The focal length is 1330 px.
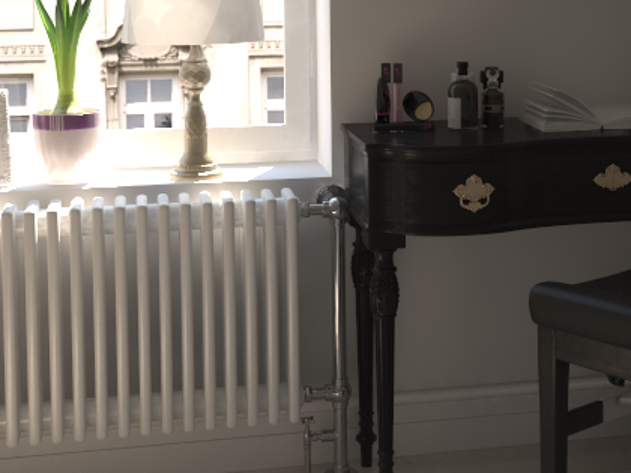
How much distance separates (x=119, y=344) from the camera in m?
3.06

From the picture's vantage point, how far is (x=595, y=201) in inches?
115

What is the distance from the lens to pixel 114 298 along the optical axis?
320cm

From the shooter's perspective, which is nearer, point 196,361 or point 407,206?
point 407,206

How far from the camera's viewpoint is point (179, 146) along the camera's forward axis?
3.39 metres

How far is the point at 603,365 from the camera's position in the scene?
2.49m

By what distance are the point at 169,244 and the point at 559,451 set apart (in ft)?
3.19

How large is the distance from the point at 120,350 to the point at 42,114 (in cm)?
61

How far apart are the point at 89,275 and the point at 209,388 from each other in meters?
0.39

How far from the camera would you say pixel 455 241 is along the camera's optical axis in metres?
3.28

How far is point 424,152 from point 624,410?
2.20ft

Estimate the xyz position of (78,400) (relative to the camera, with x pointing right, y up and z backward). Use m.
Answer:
(-0.51, -0.35, -3.07)

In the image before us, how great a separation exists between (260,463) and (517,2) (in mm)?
1268

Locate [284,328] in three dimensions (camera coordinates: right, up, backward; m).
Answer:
(-0.07, -0.21, -3.19)

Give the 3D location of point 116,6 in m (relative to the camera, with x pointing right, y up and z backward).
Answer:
(-0.50, 0.57, -3.31)

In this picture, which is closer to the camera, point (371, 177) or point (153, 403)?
point (371, 177)

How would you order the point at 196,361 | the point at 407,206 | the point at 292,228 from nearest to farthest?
the point at 407,206
the point at 292,228
the point at 196,361

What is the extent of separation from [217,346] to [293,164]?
491 mm

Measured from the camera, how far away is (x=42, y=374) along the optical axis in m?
3.17

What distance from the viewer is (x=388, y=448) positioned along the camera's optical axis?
3.03 meters

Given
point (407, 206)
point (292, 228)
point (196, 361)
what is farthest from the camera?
point (196, 361)

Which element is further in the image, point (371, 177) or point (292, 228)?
point (292, 228)

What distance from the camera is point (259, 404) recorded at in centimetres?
317
